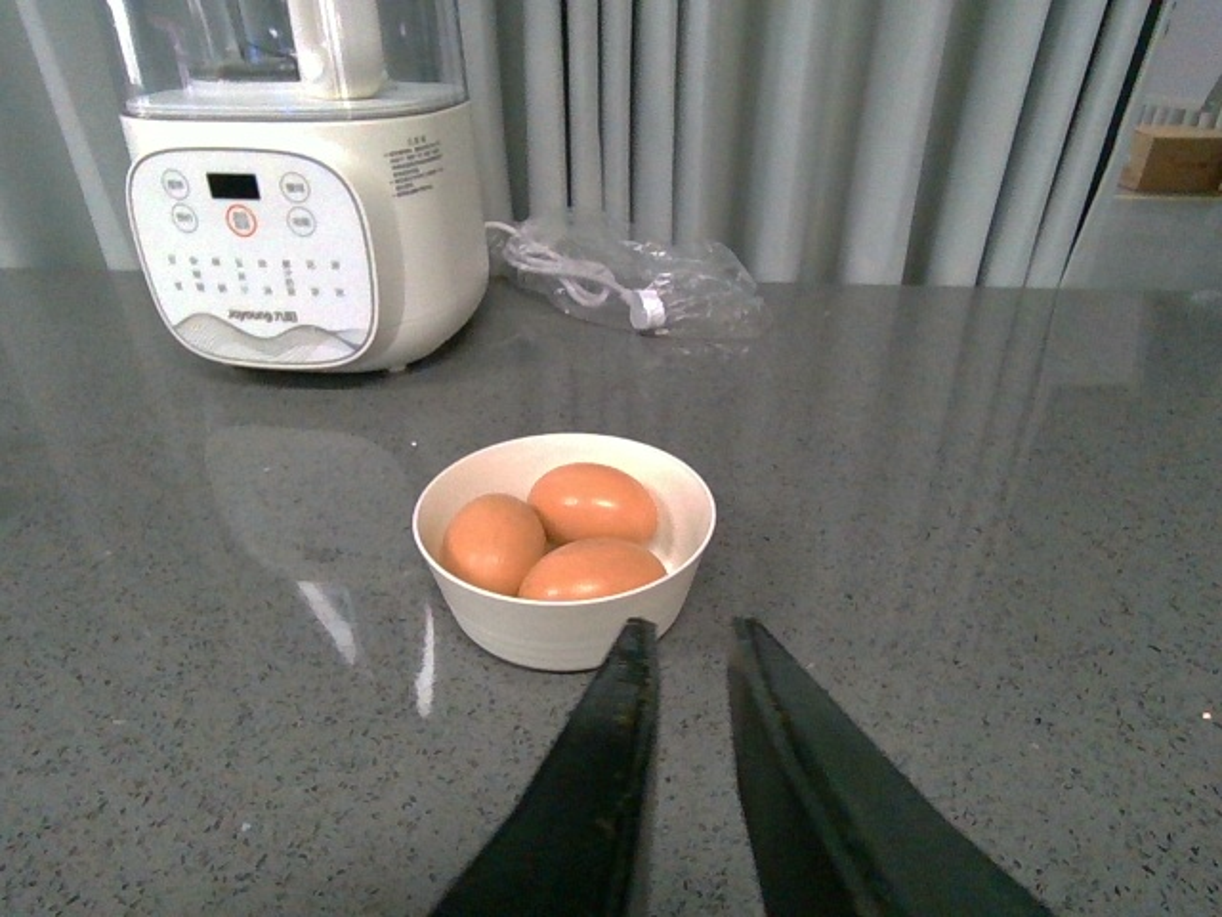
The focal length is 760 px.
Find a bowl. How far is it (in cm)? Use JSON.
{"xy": [537, 635], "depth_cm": 26.8}
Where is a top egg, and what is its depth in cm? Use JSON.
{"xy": [583, 497], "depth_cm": 32.4}
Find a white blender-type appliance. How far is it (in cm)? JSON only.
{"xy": [302, 180], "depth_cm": 42.7}
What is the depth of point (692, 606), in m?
0.32
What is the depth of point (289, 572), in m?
0.34
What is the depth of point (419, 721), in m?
0.27
